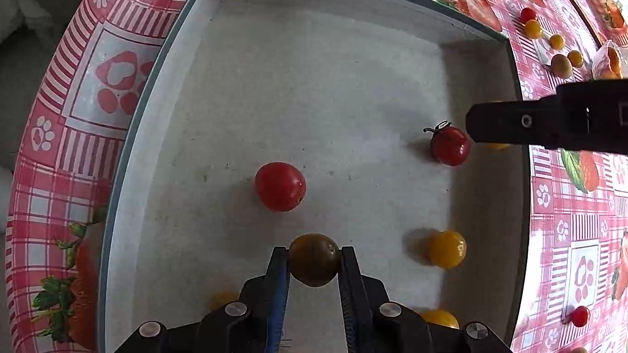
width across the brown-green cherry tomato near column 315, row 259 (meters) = 0.021
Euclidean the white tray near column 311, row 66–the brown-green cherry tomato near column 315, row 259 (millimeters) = 112
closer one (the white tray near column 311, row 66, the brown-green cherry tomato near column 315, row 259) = brown-green cherry tomato
